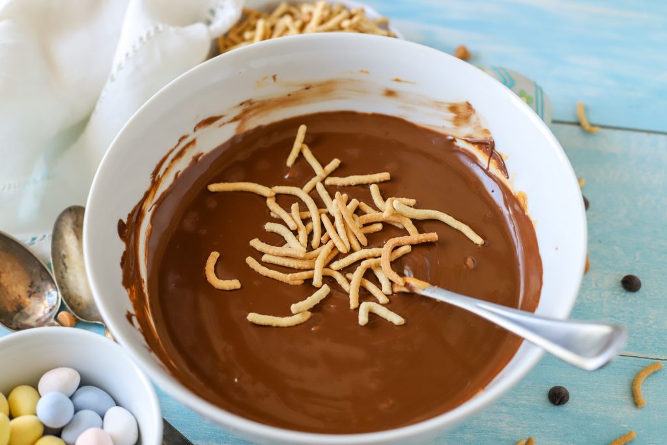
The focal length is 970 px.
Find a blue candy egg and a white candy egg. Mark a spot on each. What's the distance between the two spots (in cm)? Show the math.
Blue candy egg: pixel (92, 399), depth ≈ 43.7 cm
White candy egg: pixel (59, 382), depth ≈ 43.7 cm
Gap across the image ≈ 1.7 cm
Depth gap = 43.7 - 43.7 = 0.0 cm
Distance = √(gap across the image² + depth gap²) = √(1.7² + 0.0²) = 1.7 cm
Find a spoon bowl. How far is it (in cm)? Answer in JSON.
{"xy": [72, 264], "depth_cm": 49.1}
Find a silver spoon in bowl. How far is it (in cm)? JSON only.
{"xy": [540, 329], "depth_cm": 38.0}
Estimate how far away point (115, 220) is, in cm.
44.3
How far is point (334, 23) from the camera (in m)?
0.567
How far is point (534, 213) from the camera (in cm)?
45.5
